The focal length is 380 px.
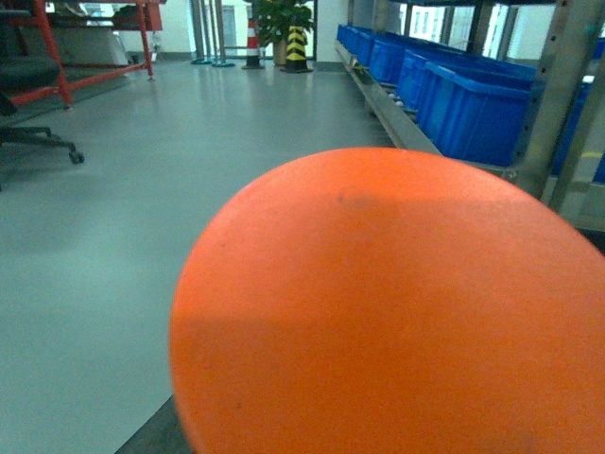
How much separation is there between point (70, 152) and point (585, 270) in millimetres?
2089

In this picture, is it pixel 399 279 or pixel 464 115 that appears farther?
pixel 464 115

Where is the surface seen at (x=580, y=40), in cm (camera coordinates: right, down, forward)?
(43.9, -31.8, 61.1)

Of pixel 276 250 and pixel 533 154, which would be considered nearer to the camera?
pixel 276 250

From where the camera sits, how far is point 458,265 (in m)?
0.073

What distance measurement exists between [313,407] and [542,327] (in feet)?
0.137

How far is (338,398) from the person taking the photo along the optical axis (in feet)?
0.198

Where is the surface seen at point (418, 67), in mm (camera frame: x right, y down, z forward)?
(345, -537, 1204)

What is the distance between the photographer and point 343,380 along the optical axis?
0.062 metres

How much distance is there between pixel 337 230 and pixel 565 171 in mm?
774

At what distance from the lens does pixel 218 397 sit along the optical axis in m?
0.063

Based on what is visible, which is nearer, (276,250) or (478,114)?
(276,250)

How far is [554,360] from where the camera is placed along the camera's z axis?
6.3 cm

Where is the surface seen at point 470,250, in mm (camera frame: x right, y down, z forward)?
(32, 3, 76)

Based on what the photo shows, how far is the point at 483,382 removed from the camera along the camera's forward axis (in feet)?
0.201

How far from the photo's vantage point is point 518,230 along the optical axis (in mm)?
80

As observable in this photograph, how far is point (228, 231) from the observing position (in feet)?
0.270

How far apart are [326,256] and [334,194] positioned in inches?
0.71

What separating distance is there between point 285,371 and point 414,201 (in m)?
0.046

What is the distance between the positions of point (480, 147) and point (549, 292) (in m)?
0.844

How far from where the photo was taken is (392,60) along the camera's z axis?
1571mm
